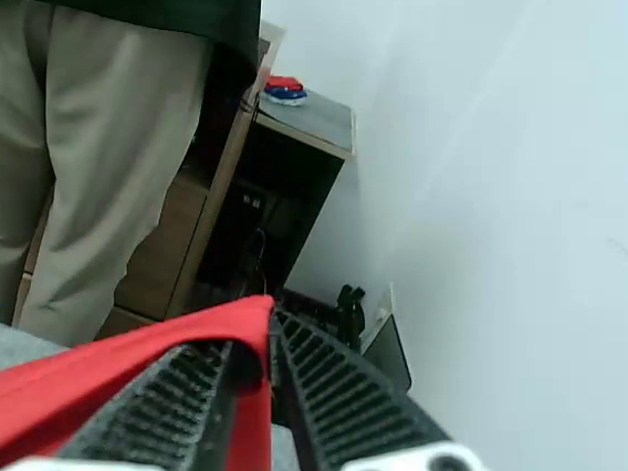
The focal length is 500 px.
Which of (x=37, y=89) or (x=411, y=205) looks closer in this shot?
(x=37, y=89)

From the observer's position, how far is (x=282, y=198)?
45.23 inches

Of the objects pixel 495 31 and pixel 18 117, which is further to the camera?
pixel 495 31

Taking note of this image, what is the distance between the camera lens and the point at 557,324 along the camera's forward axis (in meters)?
0.630

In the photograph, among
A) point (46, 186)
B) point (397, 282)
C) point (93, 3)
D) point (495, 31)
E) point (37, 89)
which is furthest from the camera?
point (397, 282)

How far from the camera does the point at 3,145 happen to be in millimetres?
623

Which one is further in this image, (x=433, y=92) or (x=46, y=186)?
(x=433, y=92)

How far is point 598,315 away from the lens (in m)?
0.578

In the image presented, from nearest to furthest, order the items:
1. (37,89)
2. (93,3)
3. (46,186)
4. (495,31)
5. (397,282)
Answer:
(93,3) → (37,89) → (46,186) → (495,31) → (397,282)

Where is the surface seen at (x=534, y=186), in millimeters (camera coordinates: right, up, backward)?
(320, 72, -742)

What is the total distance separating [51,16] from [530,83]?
0.690 metres

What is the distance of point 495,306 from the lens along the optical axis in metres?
0.745

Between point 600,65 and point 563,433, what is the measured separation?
0.477 metres

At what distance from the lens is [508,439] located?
2.142 feet

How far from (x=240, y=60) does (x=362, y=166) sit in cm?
54.1

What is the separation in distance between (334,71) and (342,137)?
214 millimetres

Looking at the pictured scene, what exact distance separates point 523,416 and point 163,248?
652 mm

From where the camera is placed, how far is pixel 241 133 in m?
0.836

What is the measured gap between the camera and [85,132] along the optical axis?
603 millimetres

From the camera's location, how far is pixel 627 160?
1.969ft

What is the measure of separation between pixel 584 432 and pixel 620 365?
0.084m

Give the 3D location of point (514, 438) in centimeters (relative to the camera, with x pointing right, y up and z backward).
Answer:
(25.1, -25.4, -64.3)

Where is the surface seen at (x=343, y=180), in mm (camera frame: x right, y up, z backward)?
(69, 129, -1177)
